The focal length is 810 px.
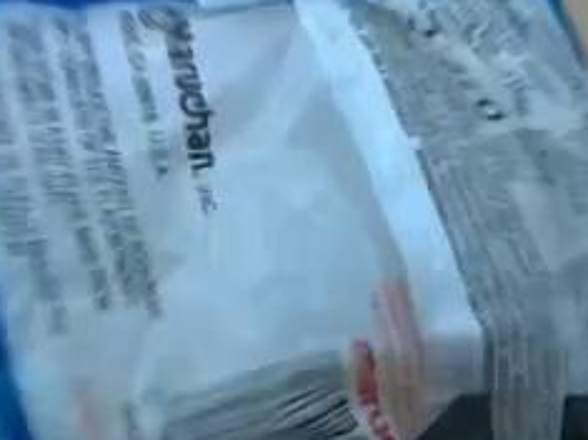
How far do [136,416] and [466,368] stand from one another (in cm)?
4.0

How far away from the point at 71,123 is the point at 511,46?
64mm

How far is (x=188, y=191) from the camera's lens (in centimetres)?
10.1

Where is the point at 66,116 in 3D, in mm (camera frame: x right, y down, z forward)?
(-25, -12, 102)

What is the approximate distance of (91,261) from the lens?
0.327 feet

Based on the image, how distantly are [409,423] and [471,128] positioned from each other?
40 millimetres

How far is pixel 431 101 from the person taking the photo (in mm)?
107

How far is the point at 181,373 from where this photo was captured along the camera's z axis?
0.099 m

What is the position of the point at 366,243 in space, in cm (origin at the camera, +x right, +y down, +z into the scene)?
(0.9, 0.3, 9.9)

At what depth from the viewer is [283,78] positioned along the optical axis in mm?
104

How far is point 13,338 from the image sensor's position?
99 mm

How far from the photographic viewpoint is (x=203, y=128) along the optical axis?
0.337ft

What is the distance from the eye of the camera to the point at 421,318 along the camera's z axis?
3.89 inches

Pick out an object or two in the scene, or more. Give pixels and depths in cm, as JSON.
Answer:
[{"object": "blue-and-white Maruchan noodle packet", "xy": [201, 228], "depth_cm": 10.1}]

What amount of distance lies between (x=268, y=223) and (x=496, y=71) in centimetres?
4.3
